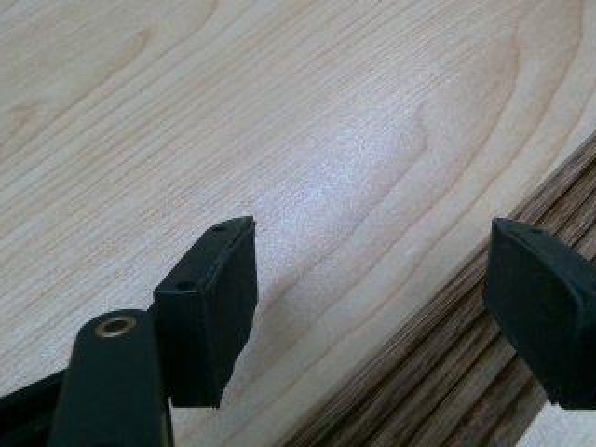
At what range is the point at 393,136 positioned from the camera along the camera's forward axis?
0.436 feet

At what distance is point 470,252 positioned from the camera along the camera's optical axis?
0.380ft

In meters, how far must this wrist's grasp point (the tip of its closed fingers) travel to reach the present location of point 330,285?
0.015

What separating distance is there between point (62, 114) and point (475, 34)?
0.152m

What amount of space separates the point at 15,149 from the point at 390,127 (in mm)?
126

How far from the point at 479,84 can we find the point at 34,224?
0.505 feet

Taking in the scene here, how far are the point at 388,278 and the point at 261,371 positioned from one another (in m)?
0.043

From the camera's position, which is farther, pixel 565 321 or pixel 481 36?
pixel 481 36

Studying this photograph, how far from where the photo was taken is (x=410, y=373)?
0.337 ft

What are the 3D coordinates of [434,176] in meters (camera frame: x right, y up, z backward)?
(0.044, 0.015, -0.126)

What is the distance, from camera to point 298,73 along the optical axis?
146 millimetres

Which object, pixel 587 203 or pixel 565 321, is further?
pixel 587 203

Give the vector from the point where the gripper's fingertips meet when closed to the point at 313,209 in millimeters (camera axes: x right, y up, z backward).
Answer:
(-14, 12, -13)

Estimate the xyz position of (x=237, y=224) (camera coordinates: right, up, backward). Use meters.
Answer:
(-0.013, 0.000, -0.093)

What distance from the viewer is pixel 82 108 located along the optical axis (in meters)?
0.147

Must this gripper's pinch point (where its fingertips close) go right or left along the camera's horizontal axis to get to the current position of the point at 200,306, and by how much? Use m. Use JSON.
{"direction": "left", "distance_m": 0.035}

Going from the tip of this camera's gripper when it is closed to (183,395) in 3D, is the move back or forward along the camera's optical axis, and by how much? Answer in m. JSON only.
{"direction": "back", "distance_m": 0.040}

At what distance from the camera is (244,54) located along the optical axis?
0.151m

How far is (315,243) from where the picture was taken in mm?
121

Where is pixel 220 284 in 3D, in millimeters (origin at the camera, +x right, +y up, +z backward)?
(-14, -11, -76)

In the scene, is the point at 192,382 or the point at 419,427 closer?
the point at 192,382

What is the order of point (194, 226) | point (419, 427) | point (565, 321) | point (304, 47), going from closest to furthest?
1. point (565, 321)
2. point (419, 427)
3. point (194, 226)
4. point (304, 47)

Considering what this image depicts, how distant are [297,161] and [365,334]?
0.193 feet

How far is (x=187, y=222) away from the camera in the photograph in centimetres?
12.8

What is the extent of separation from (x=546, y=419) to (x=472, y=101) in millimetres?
100

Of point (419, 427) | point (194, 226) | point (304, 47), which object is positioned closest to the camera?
point (419, 427)

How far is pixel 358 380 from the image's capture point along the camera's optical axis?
4.12 inches
